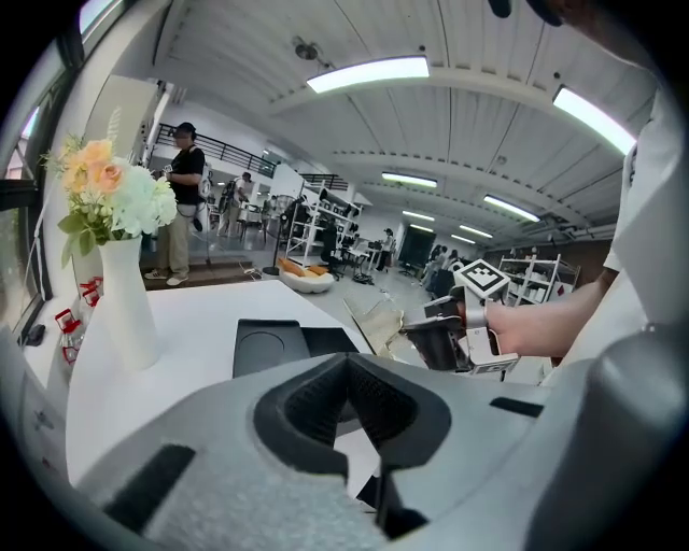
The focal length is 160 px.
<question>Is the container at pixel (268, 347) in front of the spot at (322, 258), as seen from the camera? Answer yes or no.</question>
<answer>Yes</answer>
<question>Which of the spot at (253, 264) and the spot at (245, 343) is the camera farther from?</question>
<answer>The spot at (253, 264)</answer>
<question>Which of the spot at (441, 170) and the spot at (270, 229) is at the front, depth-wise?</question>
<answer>The spot at (441, 170)</answer>
